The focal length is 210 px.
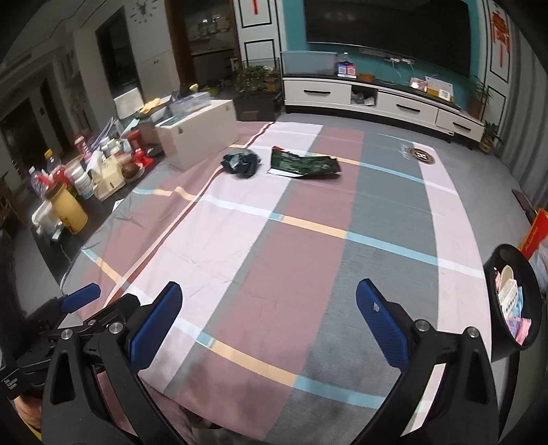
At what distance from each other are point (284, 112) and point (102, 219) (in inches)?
72.81

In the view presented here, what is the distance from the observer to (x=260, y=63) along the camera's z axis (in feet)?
5.621

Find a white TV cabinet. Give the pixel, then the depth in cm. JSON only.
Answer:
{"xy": [376, 99], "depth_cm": 142.3}

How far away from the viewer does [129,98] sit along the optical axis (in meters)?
0.542

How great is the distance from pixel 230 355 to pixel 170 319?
0.479 ft

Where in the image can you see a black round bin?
[513,303]

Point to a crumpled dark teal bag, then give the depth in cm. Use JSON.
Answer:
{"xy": [241, 163], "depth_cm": 38.9}

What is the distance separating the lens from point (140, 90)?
90.01 inches

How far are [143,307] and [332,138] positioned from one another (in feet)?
1.782

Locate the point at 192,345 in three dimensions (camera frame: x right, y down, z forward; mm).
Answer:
(-92, 144, 204)

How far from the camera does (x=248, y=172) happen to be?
1.315ft

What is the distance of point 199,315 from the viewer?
23.1 cm

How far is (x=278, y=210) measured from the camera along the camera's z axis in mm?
341

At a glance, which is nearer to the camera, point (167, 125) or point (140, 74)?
point (167, 125)

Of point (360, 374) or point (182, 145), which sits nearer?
point (360, 374)

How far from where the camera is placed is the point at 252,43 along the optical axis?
1563mm

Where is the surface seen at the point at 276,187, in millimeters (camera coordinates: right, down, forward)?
(9, -63, 380)

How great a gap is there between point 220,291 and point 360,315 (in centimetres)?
17.4

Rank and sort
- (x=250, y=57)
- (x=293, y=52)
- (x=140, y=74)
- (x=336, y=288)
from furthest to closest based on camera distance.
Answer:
(x=140, y=74) > (x=250, y=57) > (x=293, y=52) > (x=336, y=288)

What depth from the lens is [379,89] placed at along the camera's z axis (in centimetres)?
134.3

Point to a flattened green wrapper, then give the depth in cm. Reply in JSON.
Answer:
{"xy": [302, 165], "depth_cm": 38.4}
